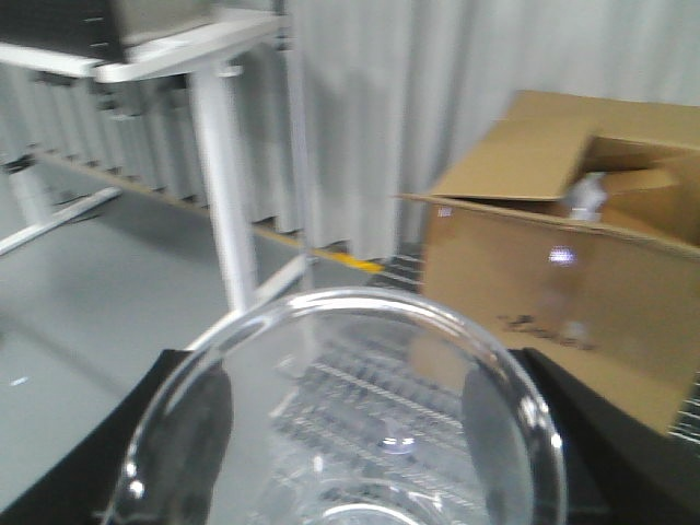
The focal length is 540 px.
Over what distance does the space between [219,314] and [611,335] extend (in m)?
1.163

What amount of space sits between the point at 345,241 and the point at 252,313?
6.092 feet

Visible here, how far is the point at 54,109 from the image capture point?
8.305 feet

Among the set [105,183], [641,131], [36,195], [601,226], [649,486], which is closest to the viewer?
[649,486]

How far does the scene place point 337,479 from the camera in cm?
12.3

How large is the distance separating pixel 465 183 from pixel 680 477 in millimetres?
903

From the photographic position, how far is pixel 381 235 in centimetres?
182.8

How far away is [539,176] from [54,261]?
1.766 m

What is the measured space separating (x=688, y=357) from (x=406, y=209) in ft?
3.138

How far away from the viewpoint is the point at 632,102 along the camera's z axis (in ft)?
4.257

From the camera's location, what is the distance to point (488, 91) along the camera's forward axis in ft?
4.827

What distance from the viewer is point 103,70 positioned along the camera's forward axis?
40.53 inches

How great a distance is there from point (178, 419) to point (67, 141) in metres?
2.913

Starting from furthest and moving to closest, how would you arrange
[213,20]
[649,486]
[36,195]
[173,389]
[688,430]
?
[36,195] > [213,20] > [688,430] > [173,389] > [649,486]

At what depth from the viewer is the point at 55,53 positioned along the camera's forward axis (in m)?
1.106

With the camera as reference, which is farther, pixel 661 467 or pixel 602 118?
pixel 602 118

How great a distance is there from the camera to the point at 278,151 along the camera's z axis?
1.886 metres

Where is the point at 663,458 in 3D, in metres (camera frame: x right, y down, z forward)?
(0.043, 0.029, 0.074)

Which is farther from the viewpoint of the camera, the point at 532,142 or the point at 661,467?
the point at 532,142

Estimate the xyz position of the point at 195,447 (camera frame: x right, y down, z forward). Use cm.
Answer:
(-2.7, 3.7, 9.7)

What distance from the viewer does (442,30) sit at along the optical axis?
140.0 cm

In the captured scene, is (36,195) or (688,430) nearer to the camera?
(688,430)

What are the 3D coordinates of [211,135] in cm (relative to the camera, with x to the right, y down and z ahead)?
(-34.1, -27.1, 134.9)
